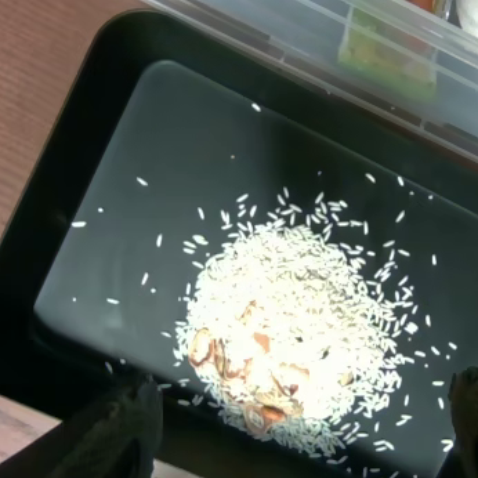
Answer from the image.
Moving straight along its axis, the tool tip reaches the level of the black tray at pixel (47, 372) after 0.102 m.
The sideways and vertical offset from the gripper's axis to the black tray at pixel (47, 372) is 0.129 m left and 0.091 m down.
